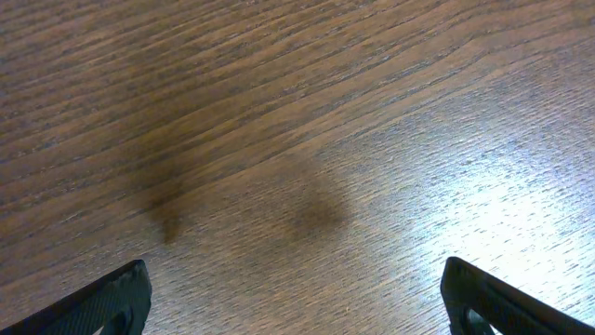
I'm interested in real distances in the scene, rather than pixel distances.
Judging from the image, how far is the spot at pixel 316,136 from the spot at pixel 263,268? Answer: roughly 5.6 centimetres
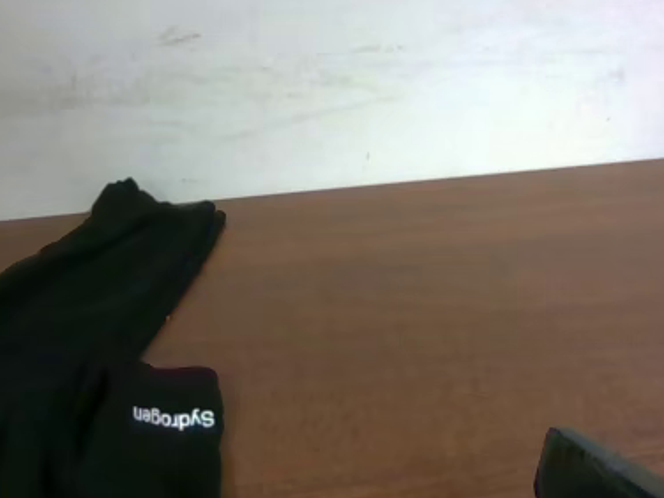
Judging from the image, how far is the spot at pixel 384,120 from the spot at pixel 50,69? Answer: roughly 33.9 centimetres
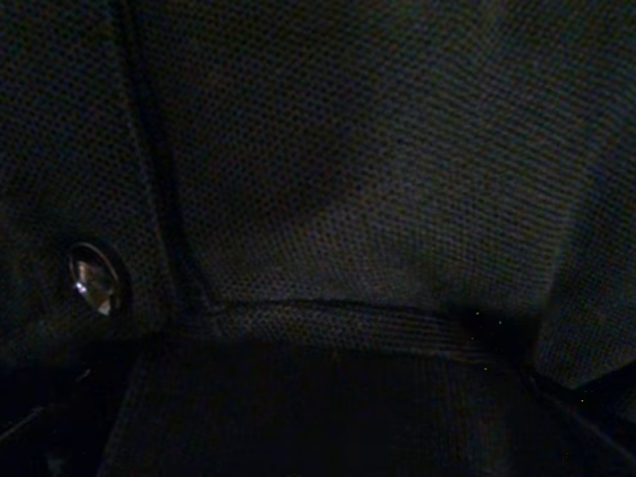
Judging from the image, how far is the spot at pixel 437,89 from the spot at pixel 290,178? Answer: roughly 2.5 centimetres
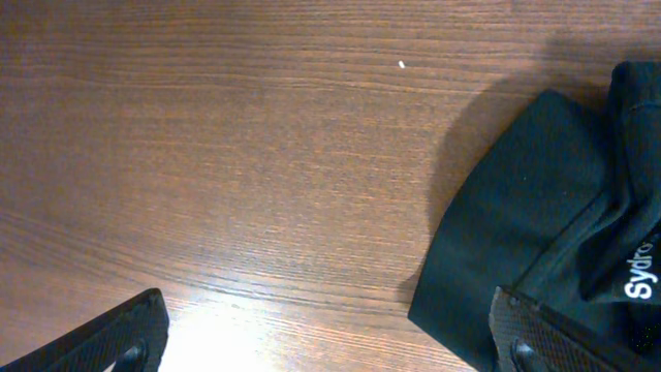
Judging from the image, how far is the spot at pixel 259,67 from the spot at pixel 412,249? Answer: roughly 17.5 centimetres
